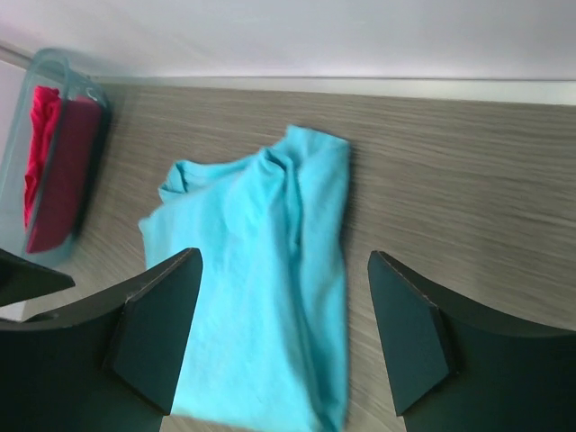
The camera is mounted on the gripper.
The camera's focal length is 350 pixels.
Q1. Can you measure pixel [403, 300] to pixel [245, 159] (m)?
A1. Around 0.228 metres, point to point.

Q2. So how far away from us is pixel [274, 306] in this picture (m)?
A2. I'd estimate 0.222 metres.

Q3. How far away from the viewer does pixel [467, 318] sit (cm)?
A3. Roughly 7.7 centimetres from the viewpoint.

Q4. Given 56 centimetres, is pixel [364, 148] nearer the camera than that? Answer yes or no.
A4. Yes

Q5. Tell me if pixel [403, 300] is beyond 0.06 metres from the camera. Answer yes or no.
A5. Yes

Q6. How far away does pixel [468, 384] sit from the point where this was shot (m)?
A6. 0.067 metres or so.

